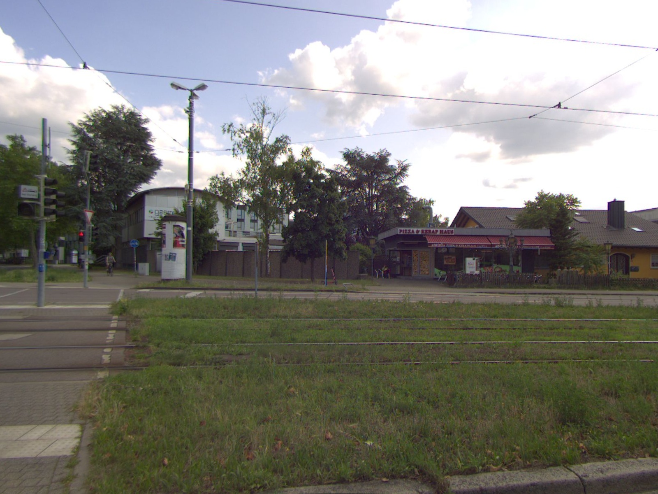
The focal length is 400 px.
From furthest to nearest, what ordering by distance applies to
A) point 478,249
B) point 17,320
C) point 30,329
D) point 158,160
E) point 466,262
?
point 158,160
point 478,249
point 466,262
point 17,320
point 30,329

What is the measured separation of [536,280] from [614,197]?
17.3m

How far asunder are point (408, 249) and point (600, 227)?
1882 cm

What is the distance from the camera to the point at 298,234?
27.7 m

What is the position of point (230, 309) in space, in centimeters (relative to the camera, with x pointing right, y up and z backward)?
(-259, -158, -1077)

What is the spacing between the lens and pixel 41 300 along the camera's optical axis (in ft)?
39.7

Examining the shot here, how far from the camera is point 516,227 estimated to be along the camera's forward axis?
30.7 metres

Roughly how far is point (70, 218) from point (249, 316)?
173ft

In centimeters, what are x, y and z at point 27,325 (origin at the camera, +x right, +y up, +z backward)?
(-614, -154, -851)

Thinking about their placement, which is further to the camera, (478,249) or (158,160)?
(158,160)

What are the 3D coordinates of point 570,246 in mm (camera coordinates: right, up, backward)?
(21362, 27, -35038)

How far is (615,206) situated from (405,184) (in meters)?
26.1

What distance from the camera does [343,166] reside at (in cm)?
5812

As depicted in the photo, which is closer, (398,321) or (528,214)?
(398,321)

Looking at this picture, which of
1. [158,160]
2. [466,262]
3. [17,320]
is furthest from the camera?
[158,160]

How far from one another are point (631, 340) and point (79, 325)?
10.8 meters

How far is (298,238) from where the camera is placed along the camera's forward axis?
91.1 ft

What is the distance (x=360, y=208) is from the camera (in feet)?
187

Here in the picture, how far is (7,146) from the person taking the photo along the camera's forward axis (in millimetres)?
38990

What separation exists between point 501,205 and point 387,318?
37.9 meters

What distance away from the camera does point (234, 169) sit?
3215 cm

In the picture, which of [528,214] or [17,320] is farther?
[528,214]

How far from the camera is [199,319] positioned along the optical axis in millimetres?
9256
